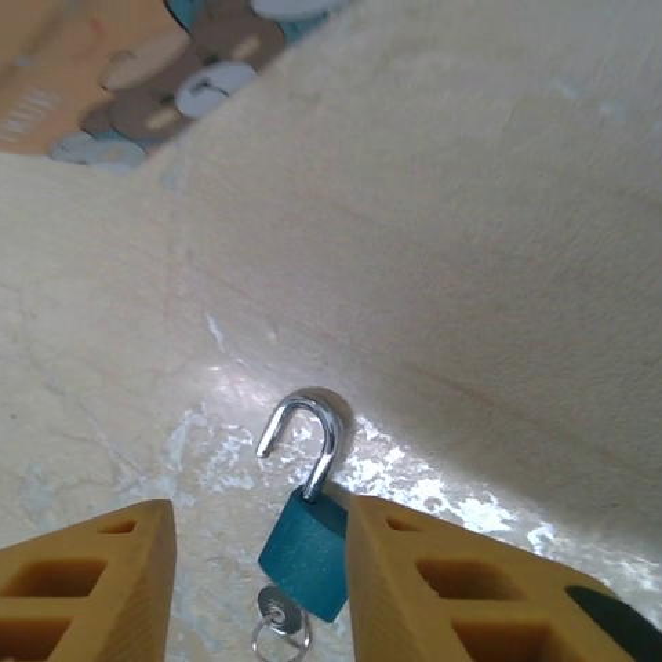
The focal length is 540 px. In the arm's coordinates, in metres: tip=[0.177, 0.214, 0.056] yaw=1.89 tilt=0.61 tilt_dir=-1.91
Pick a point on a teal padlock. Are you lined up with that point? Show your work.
Teal padlock: at (306, 552)
Going straight down, the gripper lands at: (356, 446)
Gap right in the image ~ -0.009 m
Gap up in the image ~ -0.025 m
Image right, in the arm's axes = (cos(yaw), sin(yaw)) = (cos(1.89), sin(1.89)) = (-0.314, 0.949)
Image up, in the arm's axes = (-sin(yaw), cos(yaw)) = (-0.949, -0.314)
Move = gap right * image right + gap up * image up = -0.009 * (-0.314, 0.949) + (-0.025) * (-0.949, -0.314) = (0.027, -0.001) m
New position = tip + move = (0.177, 0.214) + (0.027, -0.001) = (0.204, 0.213) m
Length of the move = sqrt(0.027**2 + (-0.001)**2) = 0.027 m
Lined up (within 0.02 m)? 0.027 >= 0.02, so no
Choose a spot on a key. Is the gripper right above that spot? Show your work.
Key: at (275, 614)
Going straight down, the gripper lands at: (356, 446)
Gap right in the image ~ -0.023 m
Gap up in the image ~ -0.053 m
Image right, in the arm's axes = (cos(yaw), sin(yaw)) = (cos(1.89), sin(1.89)) = (-0.314, 0.949)
Image up, in the arm's axes = (-sin(yaw), cos(yaw)) = (-0.949, -0.314)
Move = gap right * image right + gap up * image up = -0.023 * (-0.314, 0.949) + (-0.053) * (-0.949, -0.314) = (0.058, -0.005) m
New position = tip + move = (0.177, 0.214) + (0.058, -0.005) = (0.235, 0.209) m
Length of the move = sqrt(0.058**2 + (-0.005)**2) = 0.058 m
Lined up (within 0.02 m)? 0.058 >= 0.02, so no
